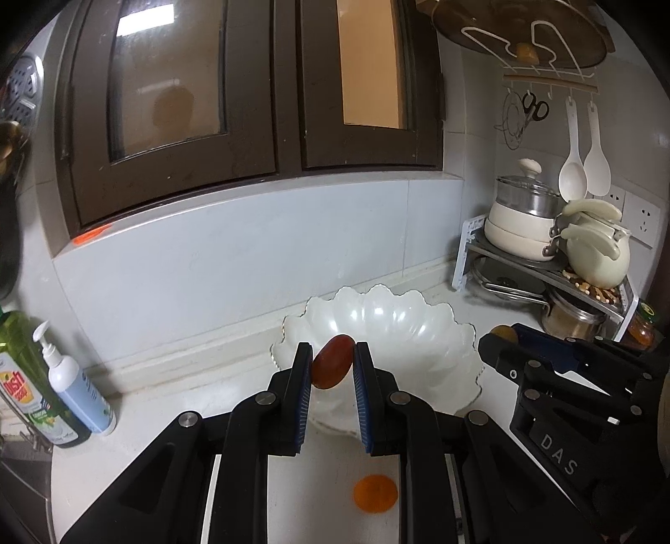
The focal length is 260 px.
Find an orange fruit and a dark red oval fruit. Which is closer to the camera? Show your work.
Orange fruit: pixel (375, 493), depth ≈ 18.4 cm
Dark red oval fruit: pixel (332, 362), depth ≈ 11.1 cm
Depths: 11.1 < 18.4
Closer: dark red oval fruit
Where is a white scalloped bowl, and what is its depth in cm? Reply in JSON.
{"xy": [393, 318], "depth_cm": 42.7}
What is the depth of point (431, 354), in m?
0.368
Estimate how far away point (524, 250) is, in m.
0.381
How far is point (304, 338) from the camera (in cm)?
38.3
